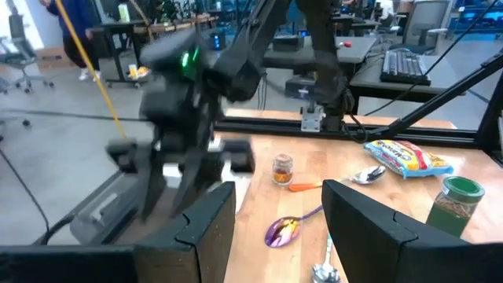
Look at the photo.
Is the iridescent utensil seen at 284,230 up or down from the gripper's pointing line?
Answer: Down.
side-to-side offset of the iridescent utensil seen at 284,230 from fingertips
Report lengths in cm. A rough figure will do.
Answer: 4 cm right.
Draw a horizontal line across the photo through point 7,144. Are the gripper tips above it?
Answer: No.
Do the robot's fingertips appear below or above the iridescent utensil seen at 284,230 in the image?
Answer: Above.
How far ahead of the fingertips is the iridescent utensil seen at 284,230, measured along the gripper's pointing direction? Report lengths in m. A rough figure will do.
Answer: 0.24 m.
